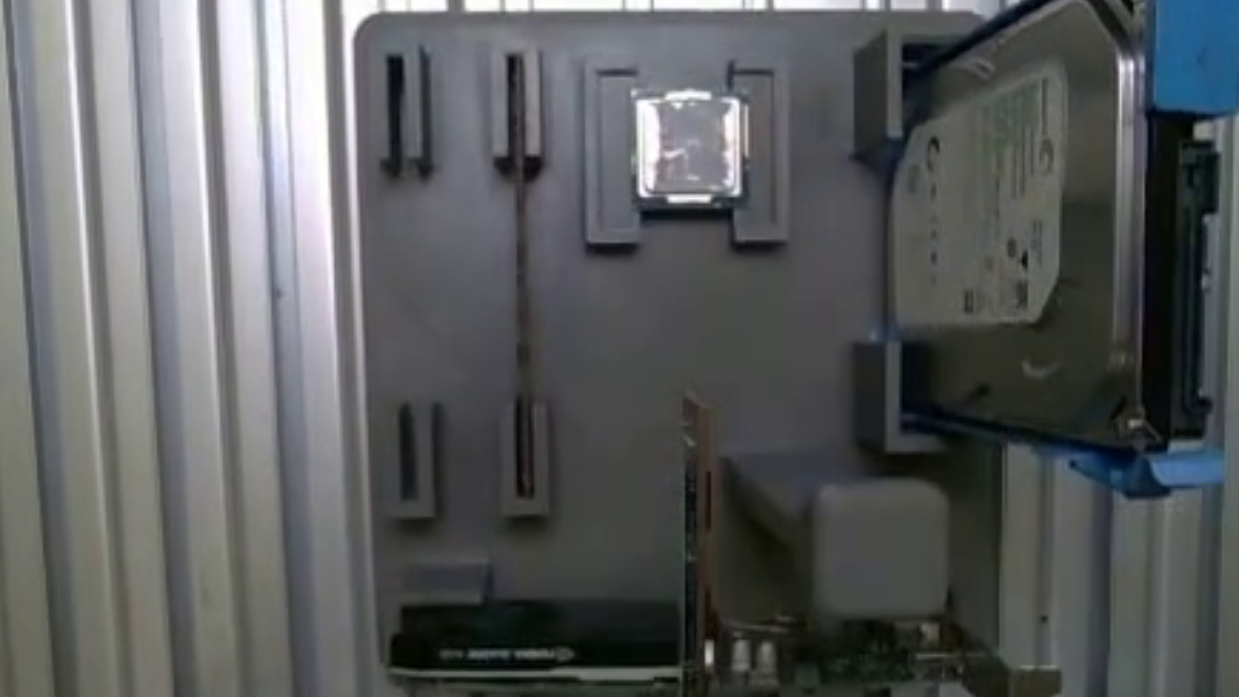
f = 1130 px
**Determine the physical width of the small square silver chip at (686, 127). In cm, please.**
3.4

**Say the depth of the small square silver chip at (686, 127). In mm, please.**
348

